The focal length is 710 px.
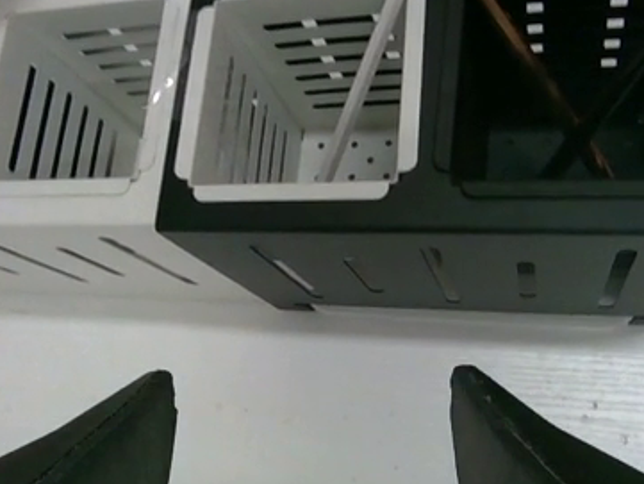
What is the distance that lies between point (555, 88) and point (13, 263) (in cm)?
24.8

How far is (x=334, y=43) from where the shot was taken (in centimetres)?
28.8

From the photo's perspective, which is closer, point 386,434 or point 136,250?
point 136,250

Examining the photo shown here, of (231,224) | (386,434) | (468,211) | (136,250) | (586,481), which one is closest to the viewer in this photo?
(586,481)

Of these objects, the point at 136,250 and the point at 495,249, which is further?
the point at 136,250

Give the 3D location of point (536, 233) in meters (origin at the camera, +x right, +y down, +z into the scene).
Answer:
(0.064, -0.003, 0.211)

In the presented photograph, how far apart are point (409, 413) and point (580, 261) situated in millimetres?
132

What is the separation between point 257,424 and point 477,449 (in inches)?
9.64

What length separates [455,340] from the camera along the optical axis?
1.097ft

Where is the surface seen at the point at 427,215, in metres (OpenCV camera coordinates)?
(0.033, -0.008, 0.220)

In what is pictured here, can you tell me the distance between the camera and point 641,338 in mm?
310

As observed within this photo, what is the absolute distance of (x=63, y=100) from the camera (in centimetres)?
33.3

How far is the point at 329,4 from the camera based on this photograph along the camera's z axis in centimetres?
26.4

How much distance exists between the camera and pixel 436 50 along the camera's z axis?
9.31 inches

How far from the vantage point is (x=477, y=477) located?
0.391 feet

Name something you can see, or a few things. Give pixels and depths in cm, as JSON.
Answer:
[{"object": "black containers", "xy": [477, 242], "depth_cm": 22.2}, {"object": "white chopstick", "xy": [384, 27], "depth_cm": 25.2}]

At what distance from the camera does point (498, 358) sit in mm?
326

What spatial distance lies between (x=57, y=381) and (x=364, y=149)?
0.213 m
